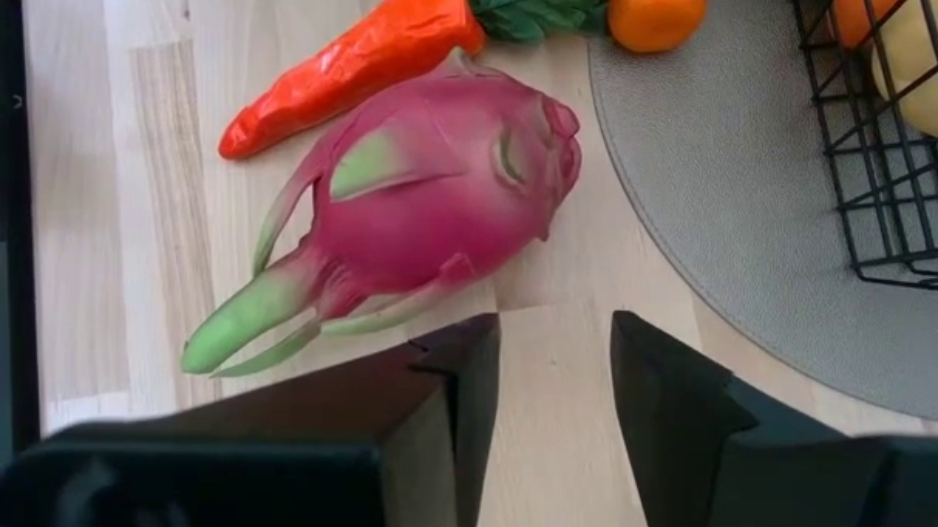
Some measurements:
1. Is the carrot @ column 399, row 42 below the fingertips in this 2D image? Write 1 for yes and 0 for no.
0.
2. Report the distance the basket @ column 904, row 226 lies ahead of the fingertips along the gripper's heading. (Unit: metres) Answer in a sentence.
For the fingertips to be even with the basket @ column 904, row 226, the arm must advance 0.137 m.
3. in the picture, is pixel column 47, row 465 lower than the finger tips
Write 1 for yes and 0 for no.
1.
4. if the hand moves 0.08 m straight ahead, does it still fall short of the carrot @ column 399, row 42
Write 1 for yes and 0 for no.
1
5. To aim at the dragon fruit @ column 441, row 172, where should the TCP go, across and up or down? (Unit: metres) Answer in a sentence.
Along its own axes, the gripper should go toward the dragon fruit by 0.029 m left and 0.026 m up.
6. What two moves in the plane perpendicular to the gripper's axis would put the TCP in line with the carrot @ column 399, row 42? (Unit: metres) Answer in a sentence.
The sideways and vertical offset from the gripper's axis to the carrot @ column 399, row 42 is 0.056 m left and 0.069 m up.
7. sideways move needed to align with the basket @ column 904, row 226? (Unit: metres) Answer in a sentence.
To be in line with the basket @ column 904, row 226, the fingertips should slide 0.188 m right.
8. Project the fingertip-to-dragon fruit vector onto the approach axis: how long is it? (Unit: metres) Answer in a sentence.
Only counting the approach direction, the dragon fruit is forward of the fingertip plane by 0.065 m.
